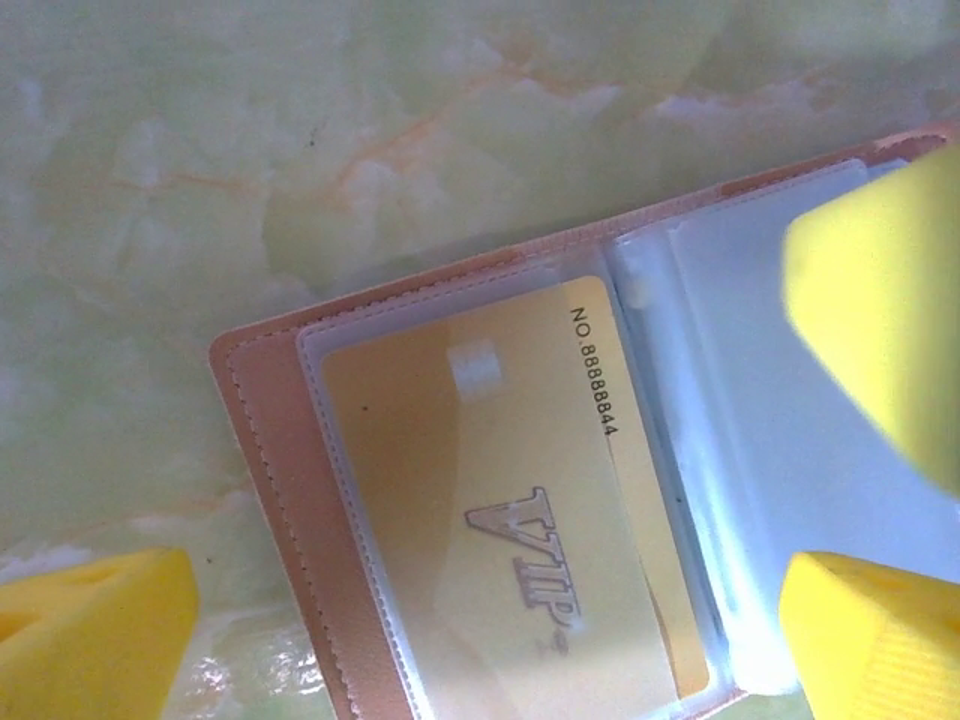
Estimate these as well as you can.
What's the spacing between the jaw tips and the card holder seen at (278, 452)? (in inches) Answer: 1.7 in
